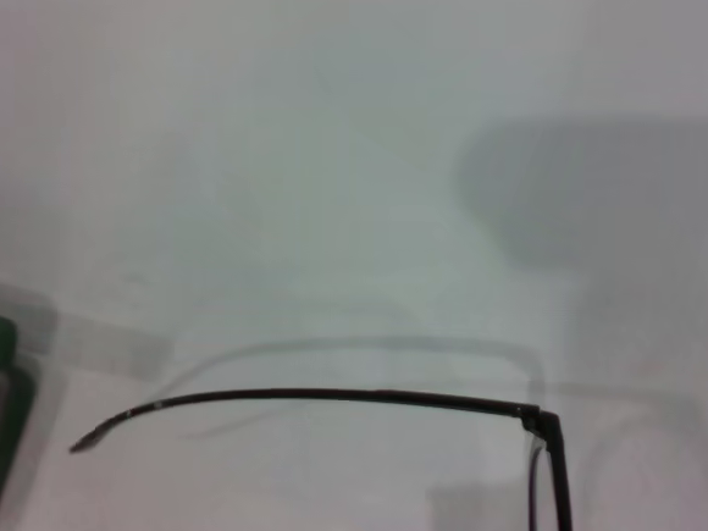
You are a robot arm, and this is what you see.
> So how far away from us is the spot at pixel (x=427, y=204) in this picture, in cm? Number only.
28.0
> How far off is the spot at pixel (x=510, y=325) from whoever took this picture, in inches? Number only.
10.3
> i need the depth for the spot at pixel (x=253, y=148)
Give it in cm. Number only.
30.0
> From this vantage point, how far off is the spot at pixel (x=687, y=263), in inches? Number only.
10.2
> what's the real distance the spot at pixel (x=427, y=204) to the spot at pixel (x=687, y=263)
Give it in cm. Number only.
9.3
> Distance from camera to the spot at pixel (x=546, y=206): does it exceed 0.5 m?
Nope.
